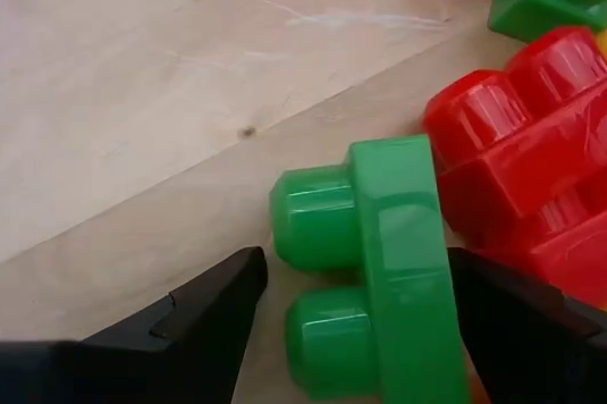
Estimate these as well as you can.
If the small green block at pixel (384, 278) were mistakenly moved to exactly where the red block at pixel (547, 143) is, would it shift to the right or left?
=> right
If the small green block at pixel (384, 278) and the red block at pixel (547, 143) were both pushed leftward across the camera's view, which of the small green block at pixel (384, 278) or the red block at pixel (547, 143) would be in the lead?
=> the small green block
